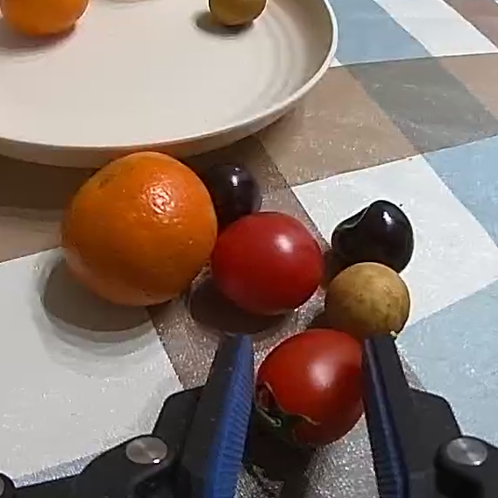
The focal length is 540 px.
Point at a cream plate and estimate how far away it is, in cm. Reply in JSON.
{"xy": [147, 72], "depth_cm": 21.4}
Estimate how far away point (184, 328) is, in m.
0.149
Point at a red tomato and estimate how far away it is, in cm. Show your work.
Position in the image: (269, 266)
Opposite edges: (223, 294), (310, 233)
Span in pixels = sqrt((310 - 223)**2 + (294 - 233)**2) = 106 px
Real span ~ 2.9 cm
Depth = focal length * real span / span in pixels = 540 * 2.9 / 106 = 14.8 cm
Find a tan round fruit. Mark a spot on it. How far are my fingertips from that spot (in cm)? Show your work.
Where the fingertips would meet: at (304, 349), depth ~ 13.1 cm
Tan round fruit: at (366, 302), depth ~ 14.3 cm
Ahead = object depth - fingertip depth = 14.3 - 13.1 = 1.2 cm
Right of the fingertips ~ 1.7 cm
Down from the fingertips ~ -1.0 cm
Total distance = sqrt(ahead**2 + right**2 + down**2) = sqrt(1.2**2 + 1.7**2 + (-1.0)**2) = 2.3 cm
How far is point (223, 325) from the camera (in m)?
0.153
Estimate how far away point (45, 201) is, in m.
0.164
